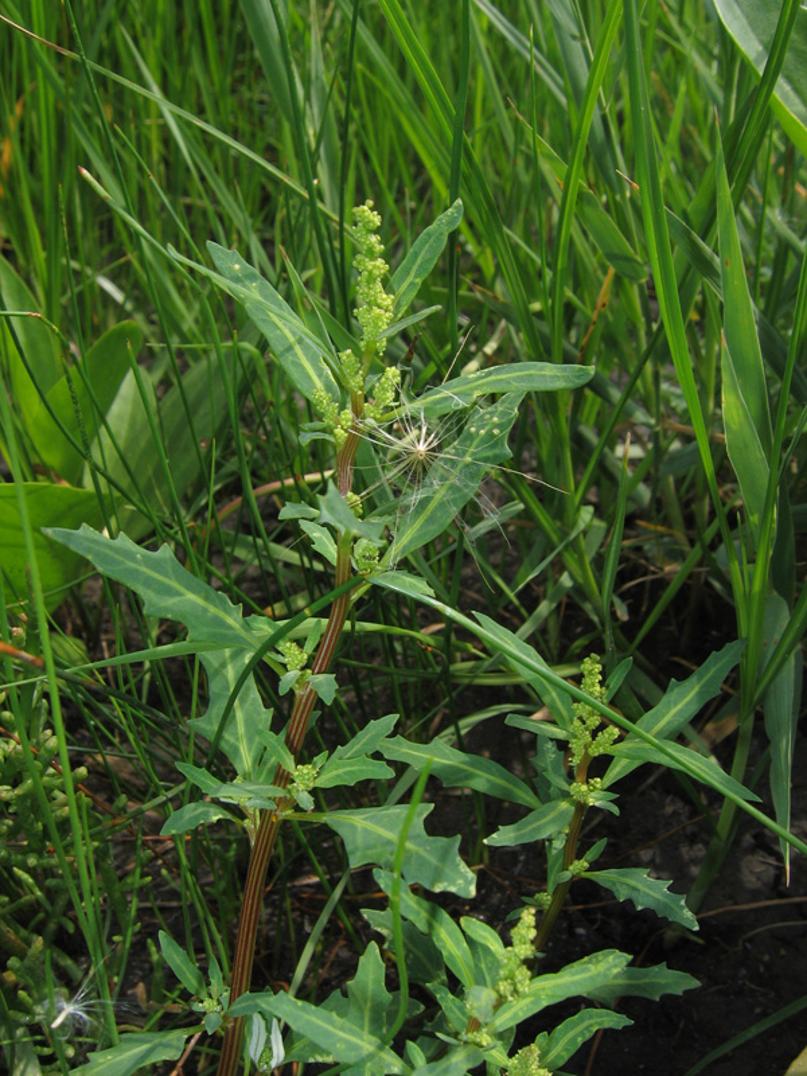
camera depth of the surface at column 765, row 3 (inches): 11.7
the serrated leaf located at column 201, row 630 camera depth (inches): 9.5
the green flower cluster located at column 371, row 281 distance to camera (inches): 9.8
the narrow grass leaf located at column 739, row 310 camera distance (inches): 11.2
